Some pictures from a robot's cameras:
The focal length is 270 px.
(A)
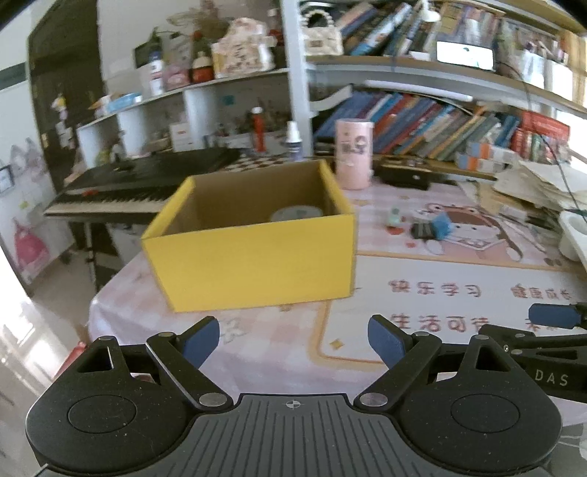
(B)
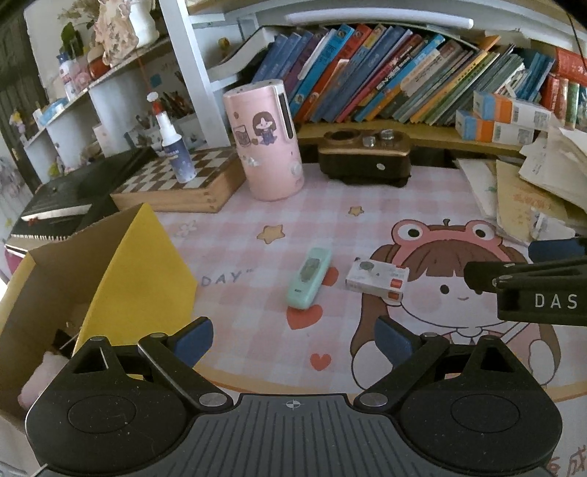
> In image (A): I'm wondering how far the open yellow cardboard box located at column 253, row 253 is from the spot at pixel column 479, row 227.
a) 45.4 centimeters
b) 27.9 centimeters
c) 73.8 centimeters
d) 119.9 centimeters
a
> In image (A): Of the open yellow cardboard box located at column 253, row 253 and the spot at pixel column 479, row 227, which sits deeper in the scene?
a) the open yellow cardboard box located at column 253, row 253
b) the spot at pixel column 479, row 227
b
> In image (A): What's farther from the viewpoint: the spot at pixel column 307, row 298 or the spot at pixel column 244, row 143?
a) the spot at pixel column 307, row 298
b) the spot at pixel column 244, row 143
b
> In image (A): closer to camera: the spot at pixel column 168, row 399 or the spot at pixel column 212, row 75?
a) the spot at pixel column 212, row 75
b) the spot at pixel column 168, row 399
b
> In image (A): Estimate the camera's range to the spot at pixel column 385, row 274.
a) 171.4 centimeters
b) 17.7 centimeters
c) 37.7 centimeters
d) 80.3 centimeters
c
